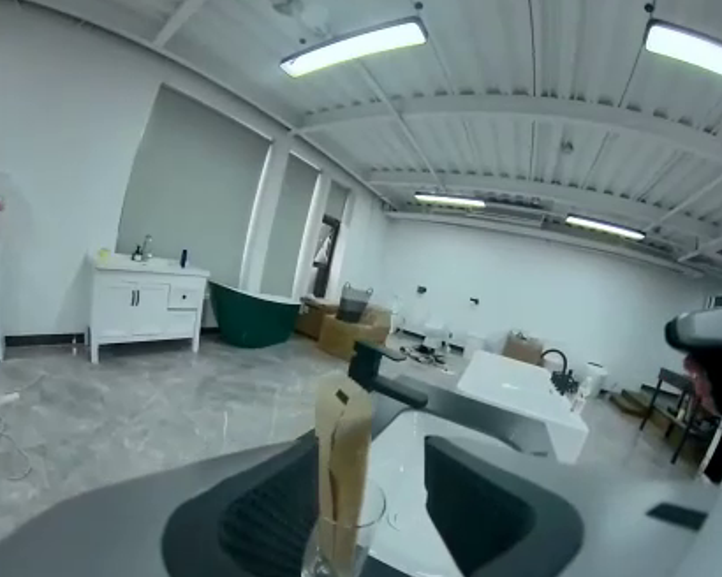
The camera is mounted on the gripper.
Let me know the depth of point <338, 215>. (Unit: centimeters) No need to be exact. Number only.
463
What distance is point <340, 335> from the camera at (centimeters)? No need to be exact. Number only.
310
Which of point <400, 526> and point <224, 166> is at the greater distance from the camera?
point <224, 166>
Which one is more distant from the lens: point <314, 291> or point <592, 424>?
point <314, 291>
Checking: how far is point <344, 224> from my camera right now (centimeters)? No need to be exact. Number only.
470
what's the real distance point <400, 526> to point <344, 224>
(Unit: centimeters) No need to be exact. Number only.
468
If I drew a straight line from point <592, 424> to point <340, 335>, how long would it be (centimeters)? No need to be exact. Number only.
331
how far between point <314, 291> and point <224, 166>
(Unit: centimeters) No need to be exact. Number only.
253
